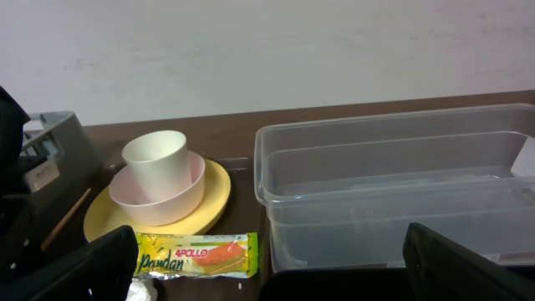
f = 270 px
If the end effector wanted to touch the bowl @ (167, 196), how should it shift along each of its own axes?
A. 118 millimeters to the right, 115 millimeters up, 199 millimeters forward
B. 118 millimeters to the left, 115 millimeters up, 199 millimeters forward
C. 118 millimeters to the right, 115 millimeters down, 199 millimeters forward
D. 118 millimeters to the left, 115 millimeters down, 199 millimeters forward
D.
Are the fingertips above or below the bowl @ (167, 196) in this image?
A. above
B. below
B.
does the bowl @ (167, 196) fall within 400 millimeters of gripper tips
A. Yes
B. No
A.
